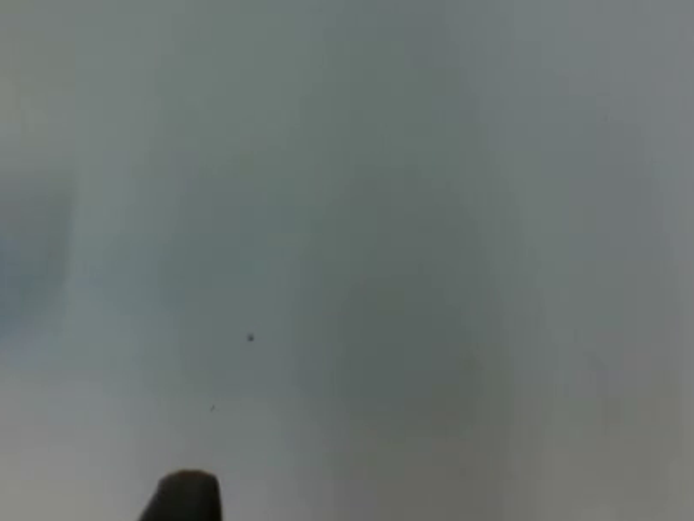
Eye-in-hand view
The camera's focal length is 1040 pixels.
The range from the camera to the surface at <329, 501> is 34.0 cm.
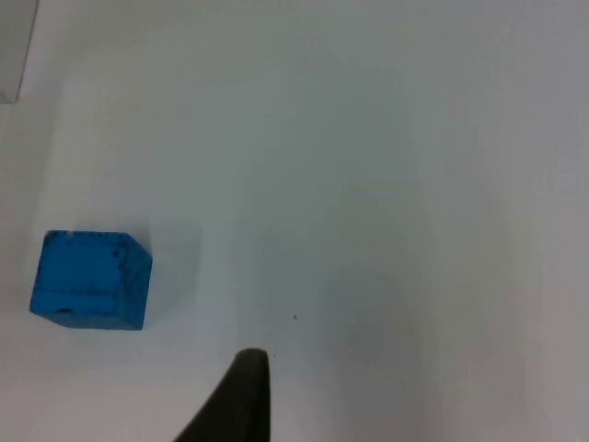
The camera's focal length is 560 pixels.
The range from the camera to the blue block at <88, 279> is 32.4 cm.
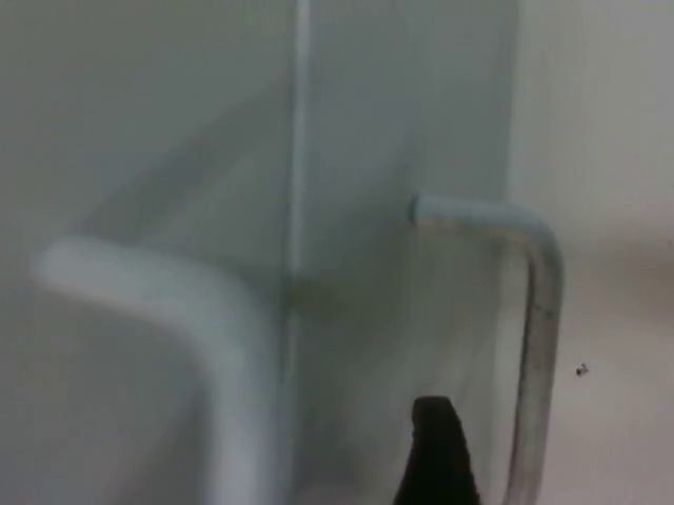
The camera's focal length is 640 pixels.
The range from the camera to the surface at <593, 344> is 17.1 cm.
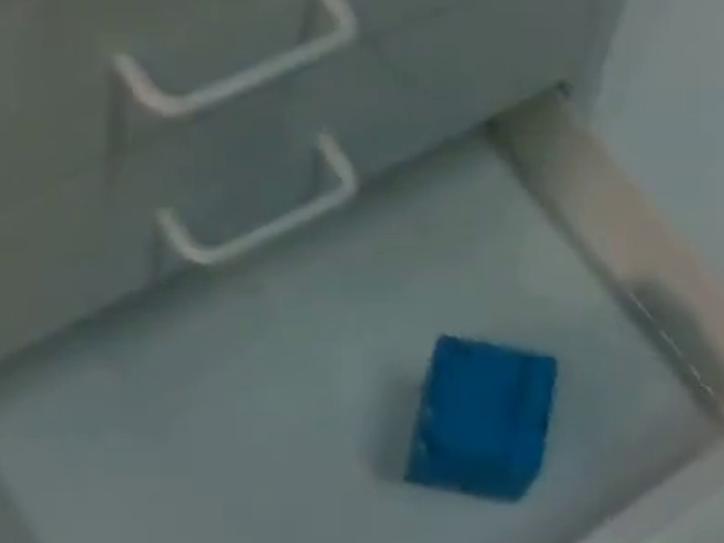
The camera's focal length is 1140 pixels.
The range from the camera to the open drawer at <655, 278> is 51.8 cm.
